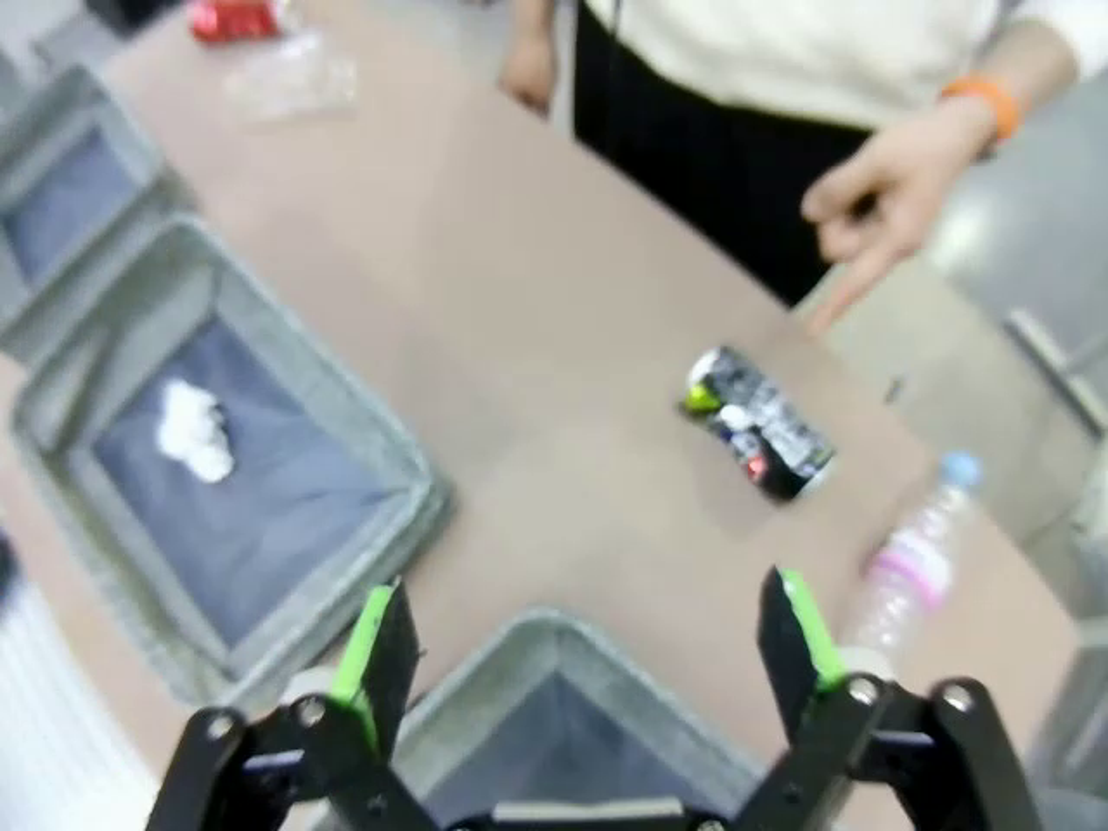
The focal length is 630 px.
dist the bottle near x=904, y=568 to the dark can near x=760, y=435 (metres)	0.134
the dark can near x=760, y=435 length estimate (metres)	0.108
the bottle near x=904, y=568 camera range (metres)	0.365
